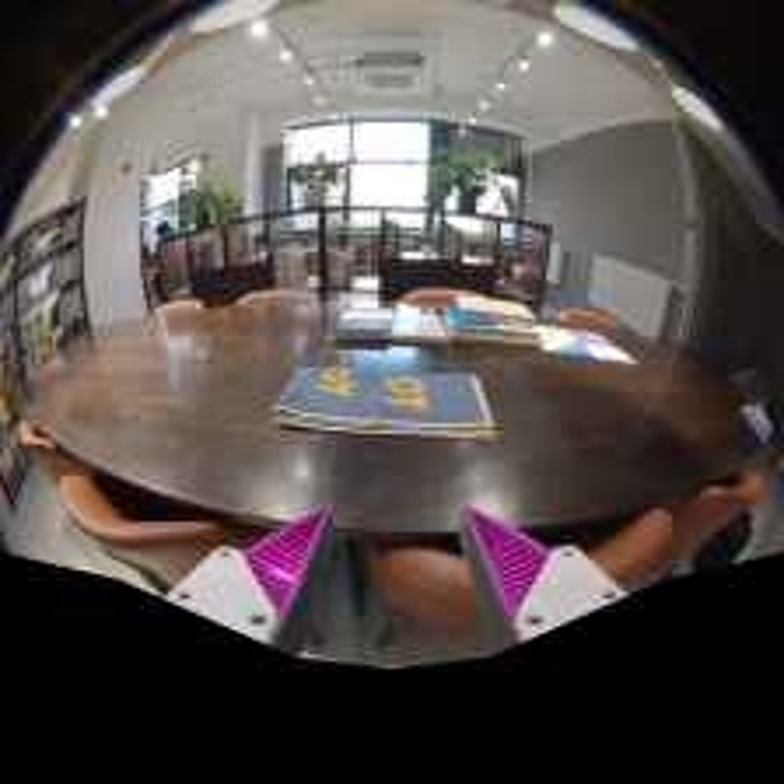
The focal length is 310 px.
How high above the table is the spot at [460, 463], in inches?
0.0
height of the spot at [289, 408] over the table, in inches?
0.8
